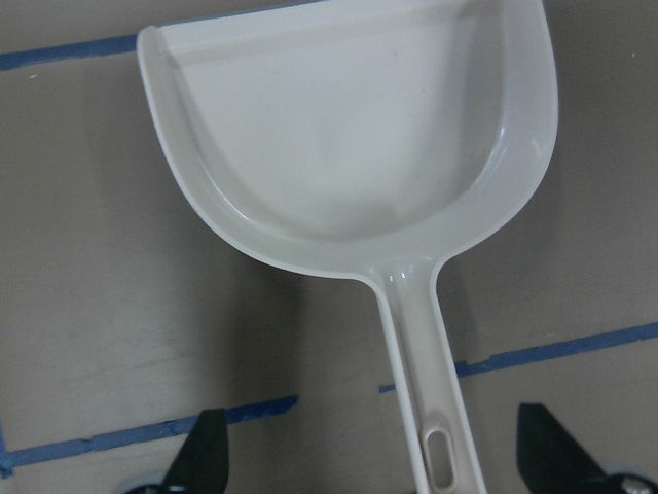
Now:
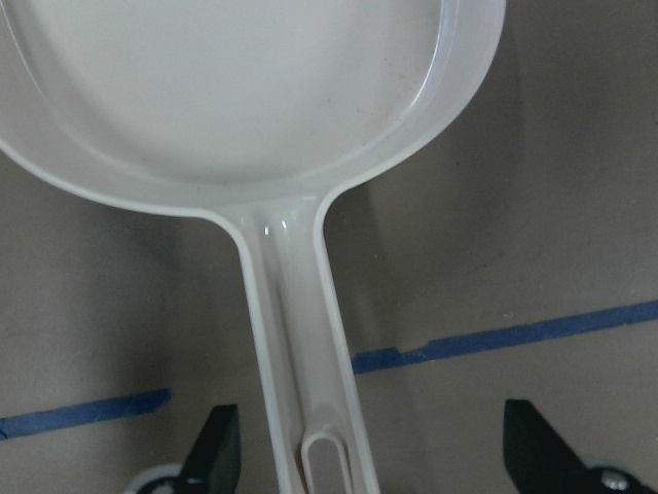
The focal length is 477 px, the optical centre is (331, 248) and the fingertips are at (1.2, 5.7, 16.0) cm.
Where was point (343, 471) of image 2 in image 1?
[451, 456]
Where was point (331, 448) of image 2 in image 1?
[443, 439]
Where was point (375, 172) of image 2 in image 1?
[472, 244]
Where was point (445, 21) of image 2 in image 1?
[505, 114]
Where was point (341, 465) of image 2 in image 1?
[450, 451]
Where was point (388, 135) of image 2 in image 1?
[461, 200]
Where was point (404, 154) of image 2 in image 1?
[491, 231]
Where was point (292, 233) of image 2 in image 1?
[410, 282]
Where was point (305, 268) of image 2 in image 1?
[422, 309]
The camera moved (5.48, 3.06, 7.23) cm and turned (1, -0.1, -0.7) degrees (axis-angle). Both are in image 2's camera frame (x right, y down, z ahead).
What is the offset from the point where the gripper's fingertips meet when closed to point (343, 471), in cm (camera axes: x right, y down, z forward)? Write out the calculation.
Same point in image 1: (451, 456)
Lens distortion: small
Without the rotation = (451, 456) rotated by (-1, 0.1, 0.7) degrees = (450, 468)
Shift in x = 450 - 343 = 107 px
Pixels from centre = 450 - 331 = 119 px
Depth = (focal length * move right - pixels from centre * move ahead) / shift = (477 * 5.48 - 119 * 7.23) / 107 = (2613.96 - 860.37) / 107 = 1753.59 / 107 = 16.4 cm
Right of the camera = (x - centre x) * depth / focal length = (343 - 331) * 16.4 / 477 = 0.4 cm
Down from the camera = (y - centre y) * depth / focal length = (471 - 248) * 16.4 / 477 = 7.7 cm
Offset = (right, down, depth) - fingertips = (0.4, 7.7, 16.4) - (1.2, 5.7, 16.0) = (-0.8, 2.0, 0.4) cm
Between the fingers? no
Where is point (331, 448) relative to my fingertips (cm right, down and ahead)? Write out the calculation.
Same point in image 1: (443, 439)
Lens distortion: small
Without the rotation = (443, 439) rotated by (-1, 0.1, 0.7) degrees = (442, 450)
Shift in x = 442 - 331 = 111 px
Pixels from centre = 442 - 331 = 111 px
Depth = (focal length * move right - pixels from centre * move ahead) / shift = (477 * 5.48 - 111 * 7.23) / 111 = (2613.96 - 802.53) / 111 = 1811.43 / 111 = 16.3 cm
Right of the camera = (x - centre x) * depth / focal length = (331 - 331) * 16.3 / 477 = 0.0 cm
Down from the camera = (y - centre y) * depth / focal length = (448 - 248) * 16.3 / 477 = 6.8 cm
Offset = (right, down, depth) - fingertips = (0.0, 6.8, 16.3) - (1.2, 5.7, 16.0) = (-1.2, 1.1, 0.3) cm
Between the fingers? maybe
